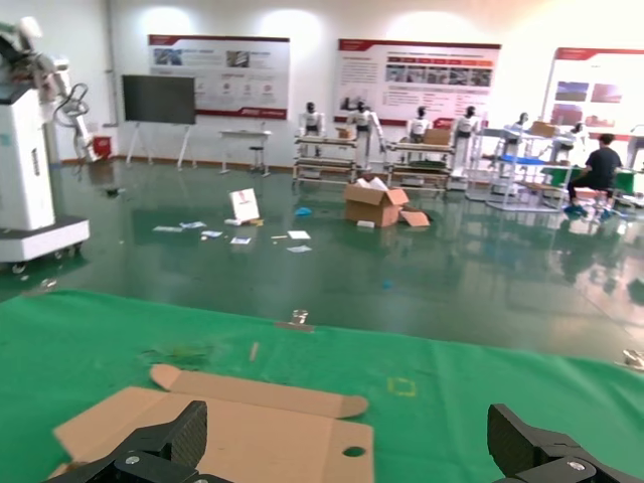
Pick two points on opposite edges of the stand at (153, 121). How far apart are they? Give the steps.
Actual size: about 125.9 cm
Endpoints: (126, 121), (195, 121)
Size in the image = 195 - 126 = 69 px
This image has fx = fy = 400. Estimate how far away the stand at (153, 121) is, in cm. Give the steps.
Distance from the camera = focal length * actual size / size in the image = 400 * 125.9 / 69 = 729.9 cm
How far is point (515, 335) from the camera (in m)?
2.457
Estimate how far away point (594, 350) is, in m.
2.378
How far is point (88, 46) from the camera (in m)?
6.471
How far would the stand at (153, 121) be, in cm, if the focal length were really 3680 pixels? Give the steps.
Distance from the camera = focal length * actual size / size in the image = 3680 * 125.9 / 69 = 6714.7 cm
